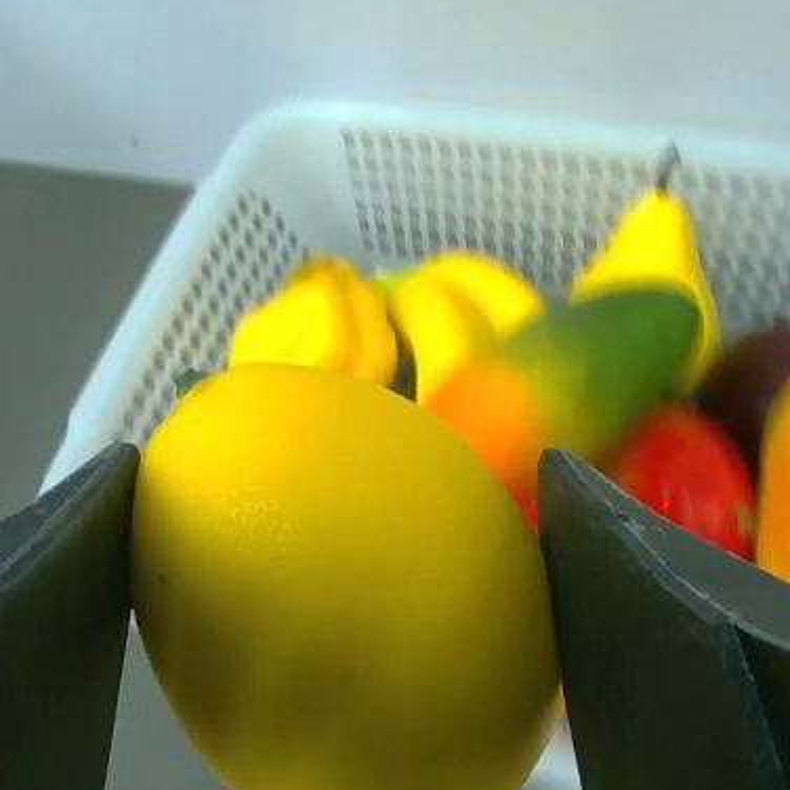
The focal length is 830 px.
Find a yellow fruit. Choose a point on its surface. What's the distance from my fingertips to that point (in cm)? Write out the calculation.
Where the fingertips would meet: at (349, 467), depth ≈ 14.9 cm
Yellow fruit: at (339, 580), depth ≈ 12.0 cm
Ahead = object depth − fingertip depth = 12.0 − 14.9 = -2.9 cm
Right of the fingertips ≈ -0.1 cm
Down from the fingertips ≈ 1.3 cm
Straight-line distance = √(ahead² + right² + down²) = √((-2.9)² + (-0.1)² + 1.3²) = 3.2 cm
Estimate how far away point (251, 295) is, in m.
0.417
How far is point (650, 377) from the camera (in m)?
0.289
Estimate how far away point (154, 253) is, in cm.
53.0
